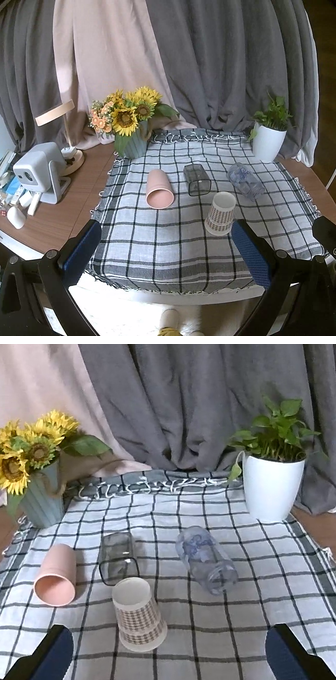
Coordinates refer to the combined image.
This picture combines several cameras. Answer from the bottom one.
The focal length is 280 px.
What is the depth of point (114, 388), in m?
0.586
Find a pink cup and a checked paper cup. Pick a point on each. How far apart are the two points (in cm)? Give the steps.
Pink cup: pixel (57, 575), depth ≈ 42.3 cm
Checked paper cup: pixel (138, 616), depth ≈ 34.8 cm
Difference in the image plane ≈ 14.8 cm
Depth difference = 42.3 − 34.8 = 7.5 cm
Distance = √(difference in the image plane² + depth difference²) = √(14.8² + 7.5²) = 16.6 cm
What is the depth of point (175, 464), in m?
0.738
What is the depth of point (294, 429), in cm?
49.5
